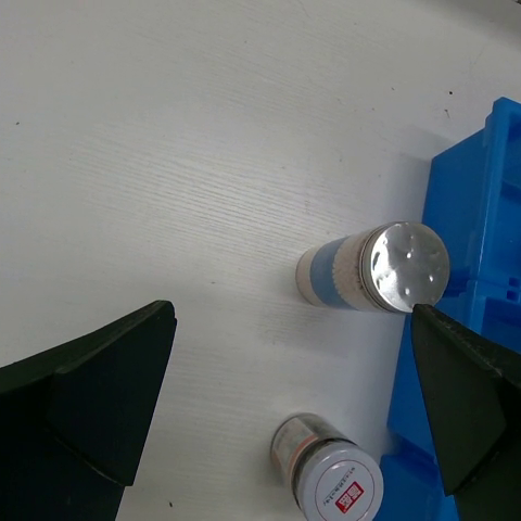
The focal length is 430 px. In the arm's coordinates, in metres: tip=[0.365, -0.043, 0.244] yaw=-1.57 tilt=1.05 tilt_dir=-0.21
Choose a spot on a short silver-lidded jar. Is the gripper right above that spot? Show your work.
Short silver-lidded jar: at (392, 266)
Going straight down, the gripper lands at: (209, 315)
Gap right in the picture ≈ 0.089 m
Gap up in the picture ≈ 0.030 m
Picture right, in the arm's axes = (cos(yaw), sin(yaw)) = (cos(-1.57), sin(-1.57)) = (0.001, -1.000)
Picture up, in the arm's axes = (-sin(yaw), cos(yaw)) = (1.000, 0.001)
Move = gap right × picture right + gap up × picture up = 0.089 × (0.001, -1.000) + 0.030 × (1.000, 0.001) = (0.030, -0.089) m
Target = tip + move = (0.365, -0.043) + (0.030, -0.089) = (0.395, -0.132) m
Length of the move = √(0.030² + (-0.089)²) = 0.094 m
Lined up (within 0.02 m)? 0.094 ≥ 0.02, so no
